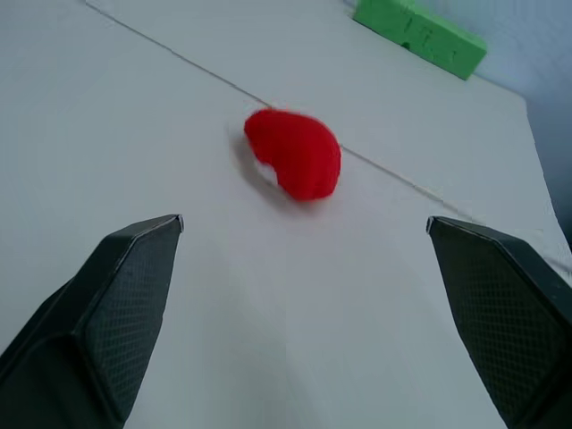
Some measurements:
- The red plush toy at (294,151) to the green block at (420,37), how far, in cm? Number only.
= 42.2
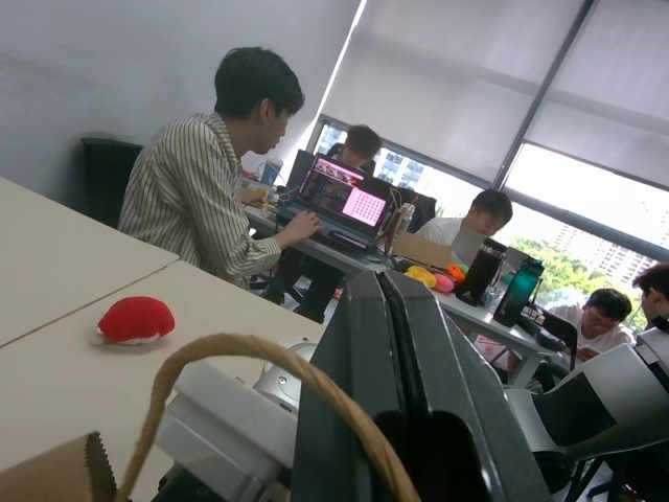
- The surface at (432,254) to the surface at (192,199), how far, in cm? Number only.
= 79.6
